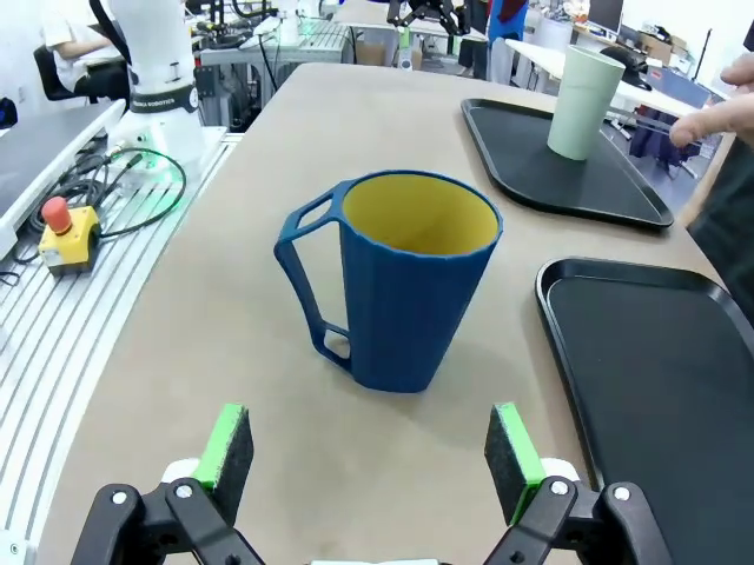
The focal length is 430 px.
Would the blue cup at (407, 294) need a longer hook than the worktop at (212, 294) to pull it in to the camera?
no

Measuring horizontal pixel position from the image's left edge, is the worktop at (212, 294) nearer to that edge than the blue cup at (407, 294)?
yes

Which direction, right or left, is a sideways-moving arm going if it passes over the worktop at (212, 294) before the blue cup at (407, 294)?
right

